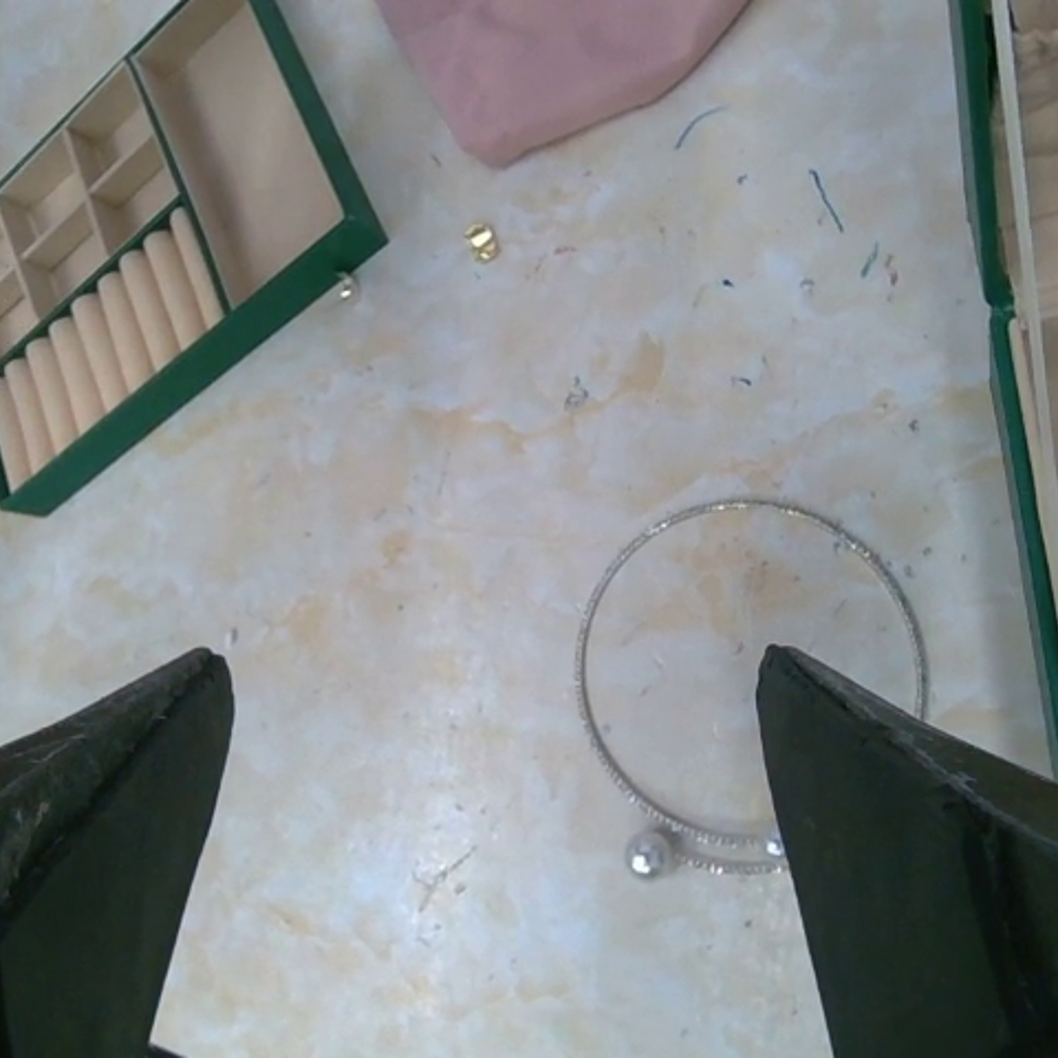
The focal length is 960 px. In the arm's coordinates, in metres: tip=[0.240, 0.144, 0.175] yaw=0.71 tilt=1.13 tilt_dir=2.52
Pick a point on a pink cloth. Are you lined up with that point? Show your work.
Pink cloth: at (534, 67)
Spot straight below the gripper: (744, 698)
Error right in the image: about -0.056 m
Error up in the image: about 0.221 m
Image right, in the arm's axes = (cos(yaw), sin(yaw)) = (cos(0.71), sin(0.71)) = (0.758, 0.652)
Image up, in the arm's axes = (-sin(yaw), cos(yaw)) = (-0.652, 0.758)
Move = error right * image right + error up * image up = -0.056 * (0.758, 0.652) + 0.221 * (-0.652, 0.758) = (-0.187, 0.131) m
Goal = tip + move = (0.240, 0.144) + (-0.187, 0.131) = (0.053, 0.275) m
Distance to move = sqrt((-0.187)^2 + 0.131^2) = 0.228 m
Lined up (within 0.02 m)? 0.228 >= 0.02, so no
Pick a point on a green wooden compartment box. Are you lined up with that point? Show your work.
Green wooden compartment box: at (177, 221)
Spot straight below the gripper: (744, 698)
Error right in the image: about -0.221 m
Error up in the image: about 0.200 m
Image right, in the arm's axes = (cos(yaw), sin(yaw)) = (cos(0.71), sin(0.71)) = (0.758, 0.652)
Image up, in the arm's axes = (-sin(yaw), cos(yaw)) = (-0.652, 0.758)
Move = error right * image right + error up * image up = -0.221 * (0.758, 0.652) + 0.200 * (-0.652, 0.758) = (-0.298, 0.008) m
Goal = tip + move = (0.240, 0.144) + (-0.298, 0.008) = (-0.058, 0.152) m
Distance to move = sqrt((-0.298)^2 + 0.008^2) = 0.298 m
Lined up (within 0.02 m)? 0.298 >= 0.02, so no
